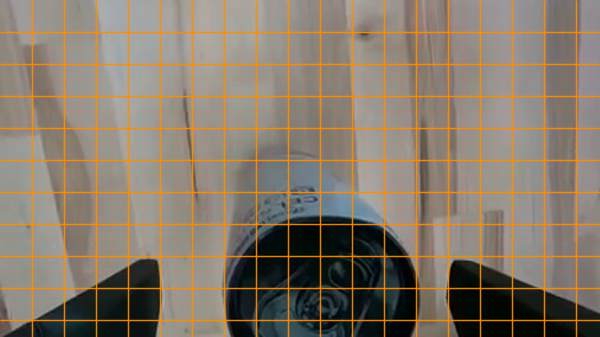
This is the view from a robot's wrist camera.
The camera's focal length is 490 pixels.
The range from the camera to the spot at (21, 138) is 10.4 inches.
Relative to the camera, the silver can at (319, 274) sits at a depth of 5.2 inches.
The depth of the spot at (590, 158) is 11.7 inches.
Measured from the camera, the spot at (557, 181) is 11.7 inches away.
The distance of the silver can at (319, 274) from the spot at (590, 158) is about 9.3 inches.
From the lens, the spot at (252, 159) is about 11.0 inches away.
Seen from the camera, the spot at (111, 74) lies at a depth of 10.4 inches.
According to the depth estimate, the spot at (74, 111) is 10.4 inches from the camera.
